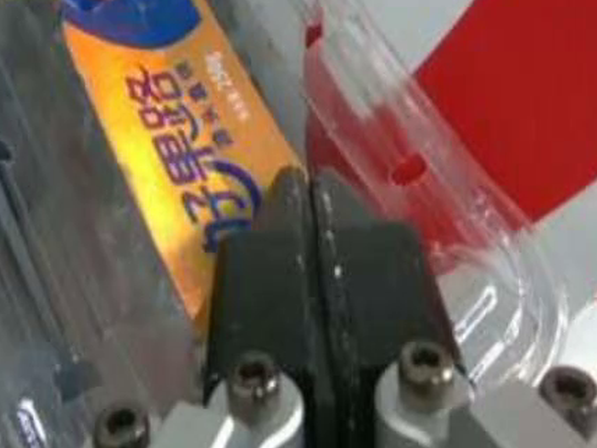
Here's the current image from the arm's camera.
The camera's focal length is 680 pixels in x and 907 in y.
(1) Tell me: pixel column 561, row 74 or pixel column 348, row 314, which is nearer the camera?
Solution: pixel column 348, row 314
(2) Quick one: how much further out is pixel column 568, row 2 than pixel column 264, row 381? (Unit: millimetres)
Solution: approximately 88 mm
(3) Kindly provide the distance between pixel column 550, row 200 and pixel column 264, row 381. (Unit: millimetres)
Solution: approximately 118 mm
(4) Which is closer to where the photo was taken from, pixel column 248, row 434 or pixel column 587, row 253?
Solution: pixel column 248, row 434
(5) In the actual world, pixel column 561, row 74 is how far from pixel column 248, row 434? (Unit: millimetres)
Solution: approximately 132 mm
